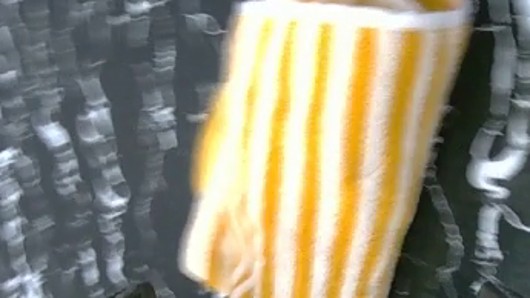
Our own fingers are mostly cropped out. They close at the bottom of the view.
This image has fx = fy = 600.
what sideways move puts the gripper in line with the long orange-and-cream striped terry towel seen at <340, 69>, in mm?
right by 10 mm
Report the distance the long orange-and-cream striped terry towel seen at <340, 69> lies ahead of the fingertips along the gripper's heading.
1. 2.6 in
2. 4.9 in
2.
